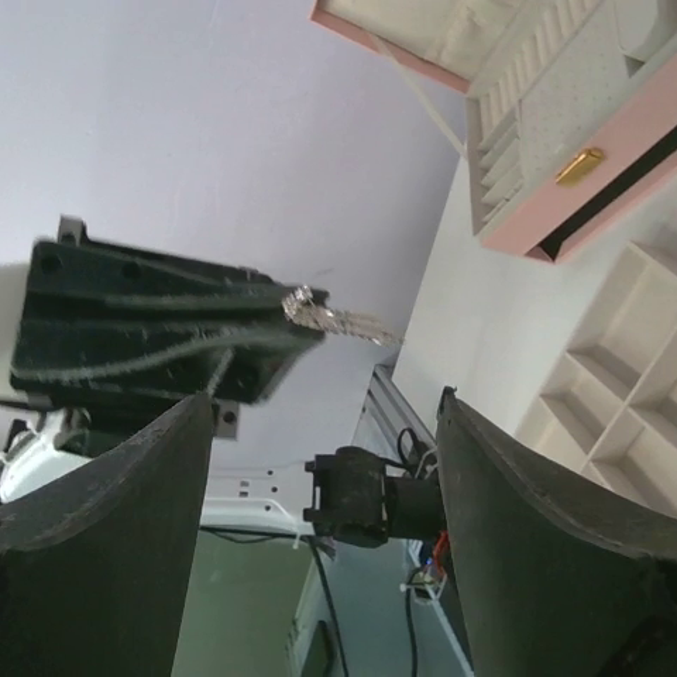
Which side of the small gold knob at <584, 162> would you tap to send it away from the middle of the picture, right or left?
Left.
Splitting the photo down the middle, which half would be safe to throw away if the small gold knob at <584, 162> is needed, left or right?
Left.
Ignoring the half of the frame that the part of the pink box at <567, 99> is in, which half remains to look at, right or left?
Left.
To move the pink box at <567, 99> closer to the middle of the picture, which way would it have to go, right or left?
Left.
